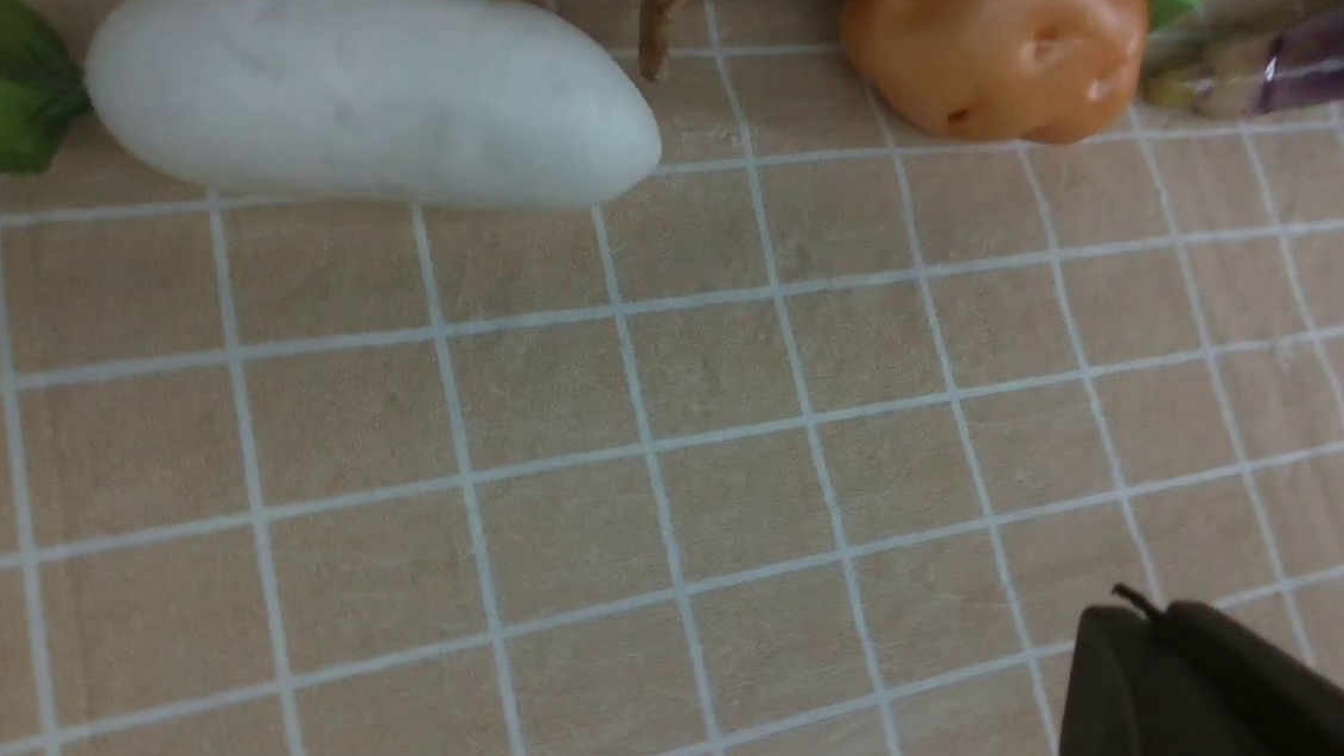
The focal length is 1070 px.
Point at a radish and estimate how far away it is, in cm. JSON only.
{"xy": [368, 94], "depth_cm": 23.5}
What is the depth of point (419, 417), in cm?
27.1
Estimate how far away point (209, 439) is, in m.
0.255
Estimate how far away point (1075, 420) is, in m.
0.330
